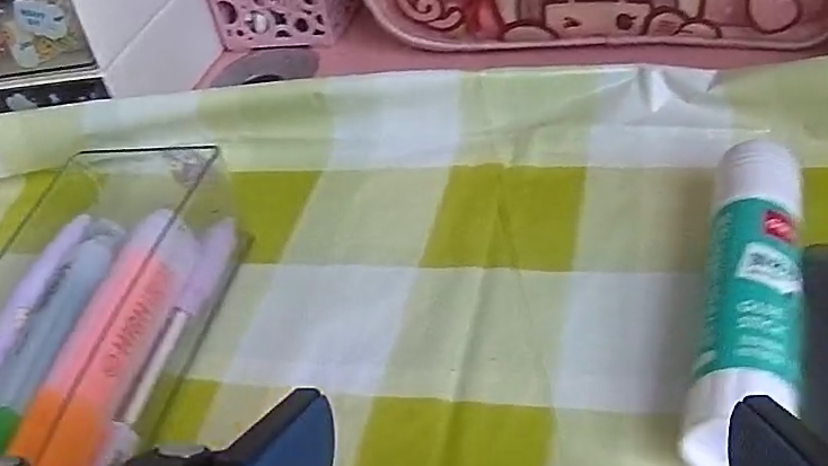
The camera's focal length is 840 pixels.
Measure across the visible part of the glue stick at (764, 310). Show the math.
True size: about 2.8 cm
Edges: (704, 302), (799, 315)
Size in the image = sqrt((799 - 704)^2 + (315 - 302)^2) = 96 px
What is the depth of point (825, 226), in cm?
28.1
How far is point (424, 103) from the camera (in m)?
0.341
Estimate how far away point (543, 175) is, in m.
0.322
